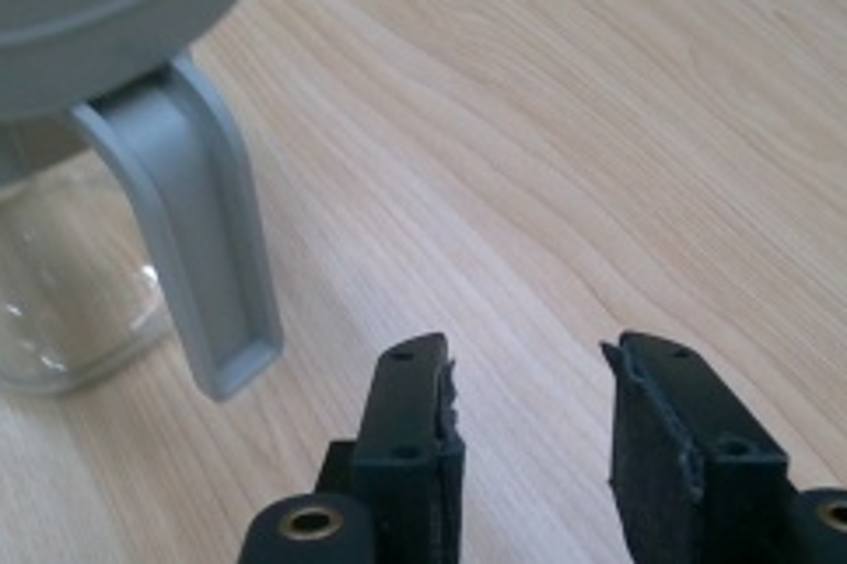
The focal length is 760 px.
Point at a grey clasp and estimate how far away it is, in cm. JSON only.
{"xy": [201, 239], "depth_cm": 13.7}
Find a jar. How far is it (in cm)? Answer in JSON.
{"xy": [15, 299], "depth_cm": 20.4}
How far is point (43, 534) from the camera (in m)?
0.171
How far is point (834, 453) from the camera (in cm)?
21.0
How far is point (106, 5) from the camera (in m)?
0.109
